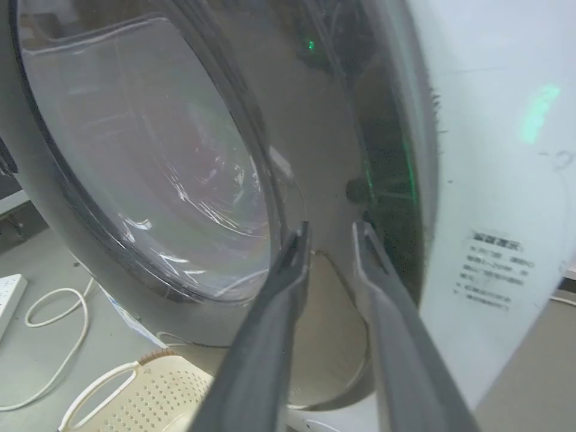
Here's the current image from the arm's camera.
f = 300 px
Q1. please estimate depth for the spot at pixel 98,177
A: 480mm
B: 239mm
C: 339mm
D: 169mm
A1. C

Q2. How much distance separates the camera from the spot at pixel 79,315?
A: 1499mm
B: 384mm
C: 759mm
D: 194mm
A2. C

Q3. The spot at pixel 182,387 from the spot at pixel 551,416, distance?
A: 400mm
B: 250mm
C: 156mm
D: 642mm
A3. D

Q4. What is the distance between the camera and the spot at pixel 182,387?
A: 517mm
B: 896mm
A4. A

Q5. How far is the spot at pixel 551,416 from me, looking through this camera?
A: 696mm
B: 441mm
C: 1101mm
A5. B

